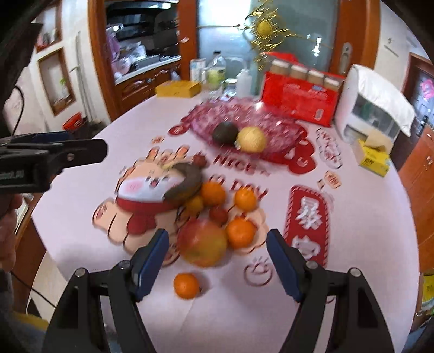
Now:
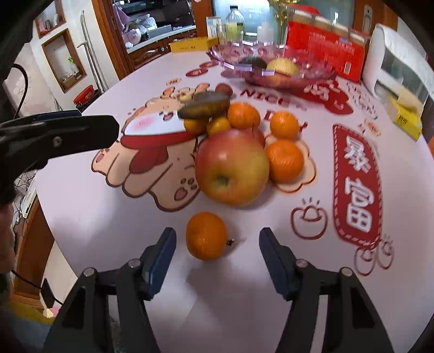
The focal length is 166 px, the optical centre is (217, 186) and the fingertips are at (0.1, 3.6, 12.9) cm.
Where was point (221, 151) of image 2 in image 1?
[195, 237]
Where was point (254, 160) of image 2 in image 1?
[216, 242]
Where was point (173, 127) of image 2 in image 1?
[159, 196]
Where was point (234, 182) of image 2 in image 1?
[203, 255]
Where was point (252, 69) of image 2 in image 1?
[224, 145]
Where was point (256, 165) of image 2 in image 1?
[217, 244]
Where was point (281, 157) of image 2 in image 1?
[237, 234]
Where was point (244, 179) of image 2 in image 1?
[210, 253]
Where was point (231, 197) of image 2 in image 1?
[201, 263]
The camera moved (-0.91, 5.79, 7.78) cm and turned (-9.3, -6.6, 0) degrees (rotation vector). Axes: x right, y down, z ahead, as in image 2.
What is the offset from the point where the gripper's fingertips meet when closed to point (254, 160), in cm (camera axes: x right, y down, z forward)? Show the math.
Match in image 1: (216, 242)
Lens distortion: too large to triangulate
Estimated depth ≈ 12.7 cm
Right of the camera = (x - centre x) × depth / focal length = (254 - 217) × 12.7 / 166 = 2.8 cm
Down from the camera = (y - centre y) × depth / focal length = (160 - 186) × 12.7 / 166 = -2.0 cm
Offset = (right, down, depth) - fingertips = (2.8, -2.0, 12.7) - (0.1, 3.6, 12.9) = (2.7, -5.6, -0.2) cm
Between the fingers? no
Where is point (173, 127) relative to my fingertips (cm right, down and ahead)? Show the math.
Match in image 1: (159, 196)
Lens distortion: too large to triangulate
Estimated depth ≈ 23.7 cm
Right of the camera ≈ -6.7 cm
Down from the camera ≈ -9.1 cm
Offset = (right, down, depth) - fingertips = (-6.7, -9.1, 23.7) - (0.1, 3.6, 12.9) = (-6.8, -12.7, 10.8) cm
Between the fingers? no
